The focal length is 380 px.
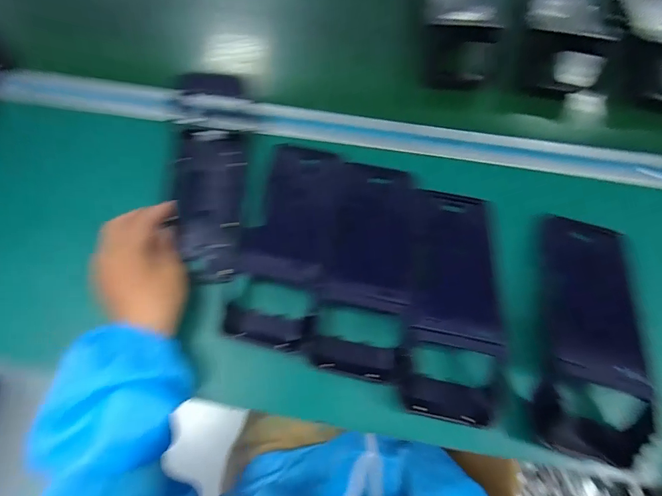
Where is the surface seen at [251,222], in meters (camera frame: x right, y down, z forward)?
(-0.080, -0.026, 0.370)

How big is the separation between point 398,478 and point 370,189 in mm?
299

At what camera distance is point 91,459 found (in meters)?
0.252

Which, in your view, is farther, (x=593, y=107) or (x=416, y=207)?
(x=593, y=107)

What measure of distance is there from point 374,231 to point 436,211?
7.6 cm

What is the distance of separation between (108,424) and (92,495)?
1.79 inches

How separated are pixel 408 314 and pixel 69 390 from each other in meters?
0.279

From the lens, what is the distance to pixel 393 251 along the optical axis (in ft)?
1.225

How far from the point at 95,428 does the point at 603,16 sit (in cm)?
74.3

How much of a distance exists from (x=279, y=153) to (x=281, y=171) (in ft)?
0.089

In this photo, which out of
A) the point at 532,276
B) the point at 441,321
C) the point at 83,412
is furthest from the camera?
the point at 532,276

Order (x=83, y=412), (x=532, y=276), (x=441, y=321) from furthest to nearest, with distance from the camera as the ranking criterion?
(x=532, y=276) → (x=441, y=321) → (x=83, y=412)

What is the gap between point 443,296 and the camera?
0.362 m

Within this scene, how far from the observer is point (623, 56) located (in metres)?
0.518

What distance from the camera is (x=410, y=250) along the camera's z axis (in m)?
0.378

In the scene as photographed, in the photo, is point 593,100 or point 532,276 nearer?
point 532,276

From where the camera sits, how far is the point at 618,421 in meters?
0.365

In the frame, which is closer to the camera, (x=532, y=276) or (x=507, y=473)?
(x=532, y=276)

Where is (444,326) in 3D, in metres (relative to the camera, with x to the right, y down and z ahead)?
(0.097, 0.069, 0.345)

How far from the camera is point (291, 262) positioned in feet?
1.155

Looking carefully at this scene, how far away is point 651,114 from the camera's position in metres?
0.521

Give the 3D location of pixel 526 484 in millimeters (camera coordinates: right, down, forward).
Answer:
(425, 523, 892)

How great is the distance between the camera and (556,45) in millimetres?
531
